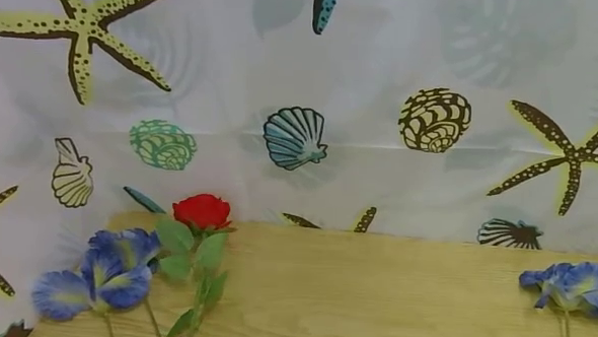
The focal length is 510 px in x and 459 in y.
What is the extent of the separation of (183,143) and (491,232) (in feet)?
1.447

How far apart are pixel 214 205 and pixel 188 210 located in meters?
0.034

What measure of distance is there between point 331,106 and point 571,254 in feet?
1.367

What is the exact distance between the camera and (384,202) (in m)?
0.695

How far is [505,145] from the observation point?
587mm

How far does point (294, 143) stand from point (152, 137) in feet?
0.616

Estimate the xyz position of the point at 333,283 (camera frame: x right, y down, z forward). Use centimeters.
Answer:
(4.7, 17.3, 68.0)

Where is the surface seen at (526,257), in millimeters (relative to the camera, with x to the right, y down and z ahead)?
(327, 141, 692)

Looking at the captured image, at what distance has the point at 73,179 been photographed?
69.1 cm

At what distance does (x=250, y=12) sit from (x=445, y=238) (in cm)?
43.4

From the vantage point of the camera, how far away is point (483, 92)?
546mm

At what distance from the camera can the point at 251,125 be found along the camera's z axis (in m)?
0.647

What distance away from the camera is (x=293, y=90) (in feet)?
1.946

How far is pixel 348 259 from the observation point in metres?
0.712

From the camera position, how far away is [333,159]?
2.152 ft

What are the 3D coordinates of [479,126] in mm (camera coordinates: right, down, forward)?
(211, -55, 577)

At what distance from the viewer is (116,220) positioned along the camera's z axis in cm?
80.5
